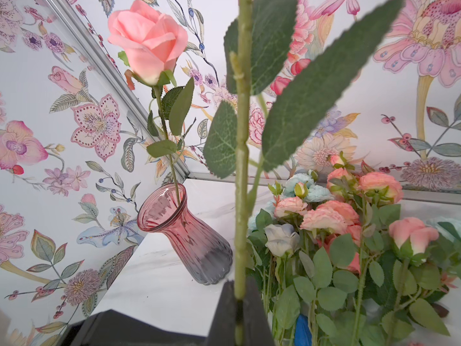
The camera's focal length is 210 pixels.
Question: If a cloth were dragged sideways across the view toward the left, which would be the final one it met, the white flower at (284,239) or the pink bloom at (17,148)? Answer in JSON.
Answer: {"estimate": "the pink bloom"}

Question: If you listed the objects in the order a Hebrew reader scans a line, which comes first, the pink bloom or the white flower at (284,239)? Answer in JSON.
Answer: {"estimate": "the white flower"}

